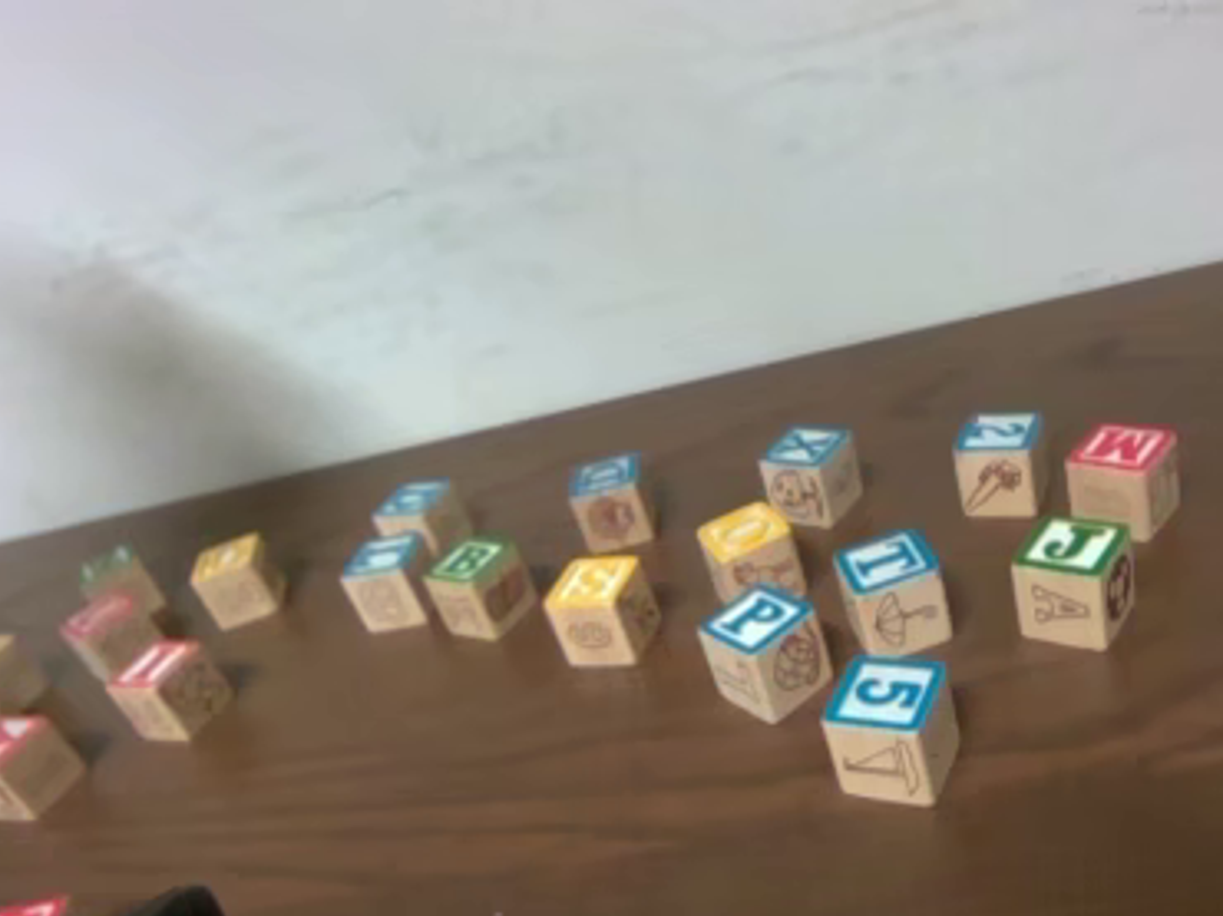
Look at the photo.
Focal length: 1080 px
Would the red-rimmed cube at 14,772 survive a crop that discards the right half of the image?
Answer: Yes
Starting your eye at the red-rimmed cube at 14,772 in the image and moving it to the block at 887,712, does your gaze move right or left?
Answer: Right
